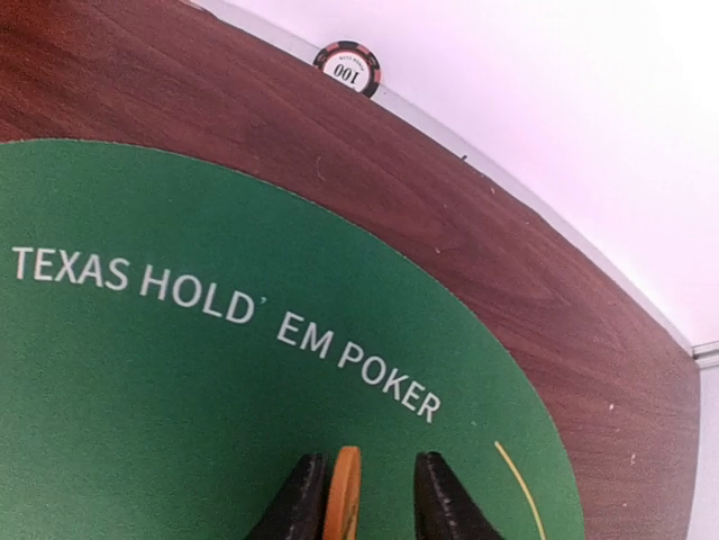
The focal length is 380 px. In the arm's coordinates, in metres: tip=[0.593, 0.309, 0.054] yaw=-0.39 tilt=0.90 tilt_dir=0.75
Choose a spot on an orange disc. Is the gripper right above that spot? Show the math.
Orange disc: at (344, 495)
Spot straight below the gripper: (327, 459)
Offset right in the image ≈ -0.011 m, after correcting for the viewing angle (in raw pixels, the point is right of the landing spot)
Offset up in the image ≈ -0.004 m
Image right, in the arm's axes = (cos(yaw), sin(yaw)) = (cos(-0.39), sin(-0.39)) = (0.925, -0.380)
Image up, in the arm's axes = (-sin(yaw), cos(yaw)) = (0.380, 0.925)
Move = offset right × image right + offset up × image up = -0.011 × (0.925, -0.380) + (-0.004) × (0.380, 0.925) = (-0.012, 0.000) m
New position = tip + move = (0.593, 0.309) + (-0.012, 0.000) = (0.581, 0.309) m
Distance to move = √((-0.012)² + 0.000²) = 0.012 m
Lined up (within 0.02 m)? 0.012 < 0.02, so yes
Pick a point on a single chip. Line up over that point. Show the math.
Single chip: at (347, 68)
Spot straight below the gripper: (327, 459)
Offset right in the image ≈ 0.005 m
Offset up in the image ≈ 0.189 m
Image right, in the arm's axes = (cos(yaw), sin(yaw)) = (cos(-0.39), sin(-0.39)) = (0.925, -0.380)
Image up, in the arm's axes = (-sin(yaw), cos(yaw)) = (0.380, 0.925)
Move = offset right × image right + offset up × image up = 0.005 × (0.925, -0.380) + 0.189 × (0.380, 0.925) = (0.076, 0.173) m
New position = tip + move = (0.593, 0.309) + (0.076, 0.173) = (0.669, 0.482) m
Distance to move = √(0.076² + 0.173²) = 0.189 m
Lined up already (within 0.02 m)? 0.189 ≥ 0.02, so no
